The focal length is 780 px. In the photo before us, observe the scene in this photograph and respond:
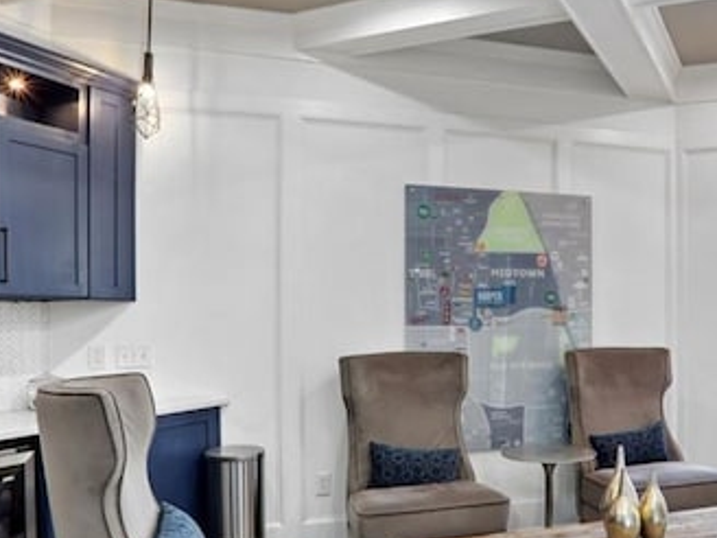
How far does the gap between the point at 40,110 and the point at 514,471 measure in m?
3.24

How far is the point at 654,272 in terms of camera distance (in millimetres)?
4970

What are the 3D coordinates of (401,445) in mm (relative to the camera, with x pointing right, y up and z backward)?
(235, -946, -4164)

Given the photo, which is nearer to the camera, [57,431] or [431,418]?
[57,431]

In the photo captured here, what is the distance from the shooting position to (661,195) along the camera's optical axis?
501 centimetres

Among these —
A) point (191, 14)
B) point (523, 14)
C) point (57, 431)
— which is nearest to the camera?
point (57, 431)

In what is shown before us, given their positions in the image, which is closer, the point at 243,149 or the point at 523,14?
the point at 523,14

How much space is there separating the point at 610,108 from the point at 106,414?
12.6 ft

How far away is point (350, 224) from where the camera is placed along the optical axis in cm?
456

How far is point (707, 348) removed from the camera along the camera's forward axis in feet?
16.0

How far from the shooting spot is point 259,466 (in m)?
3.98

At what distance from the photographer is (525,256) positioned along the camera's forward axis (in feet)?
15.6

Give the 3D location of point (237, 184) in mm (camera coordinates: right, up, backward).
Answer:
(-640, 456, -4450)

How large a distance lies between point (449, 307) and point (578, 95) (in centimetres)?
164

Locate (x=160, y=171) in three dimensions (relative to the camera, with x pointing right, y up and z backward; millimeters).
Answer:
(-1014, 507, -4357)

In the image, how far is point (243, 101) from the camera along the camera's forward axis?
4473mm

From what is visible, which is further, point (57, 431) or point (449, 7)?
point (449, 7)

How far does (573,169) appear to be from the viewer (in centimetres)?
490

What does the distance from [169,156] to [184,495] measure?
69.1 inches

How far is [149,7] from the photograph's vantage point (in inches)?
164

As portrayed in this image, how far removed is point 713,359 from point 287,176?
9.72 ft

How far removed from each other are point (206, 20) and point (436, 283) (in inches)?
74.9

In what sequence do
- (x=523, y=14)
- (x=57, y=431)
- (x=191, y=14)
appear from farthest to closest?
1. (x=191, y=14)
2. (x=523, y=14)
3. (x=57, y=431)
